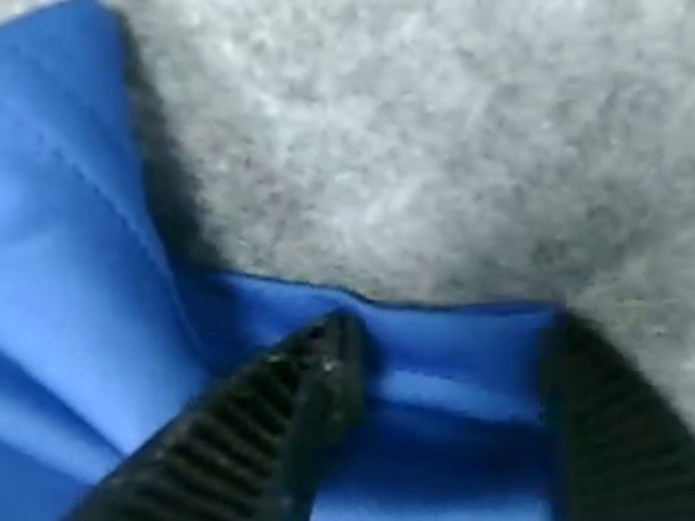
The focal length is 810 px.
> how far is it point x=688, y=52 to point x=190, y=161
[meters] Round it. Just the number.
0.07
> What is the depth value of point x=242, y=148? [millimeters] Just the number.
110
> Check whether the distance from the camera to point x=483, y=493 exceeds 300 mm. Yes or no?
No.
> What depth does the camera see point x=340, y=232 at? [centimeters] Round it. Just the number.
12
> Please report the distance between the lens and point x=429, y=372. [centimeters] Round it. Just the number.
12
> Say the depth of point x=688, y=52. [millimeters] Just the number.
91
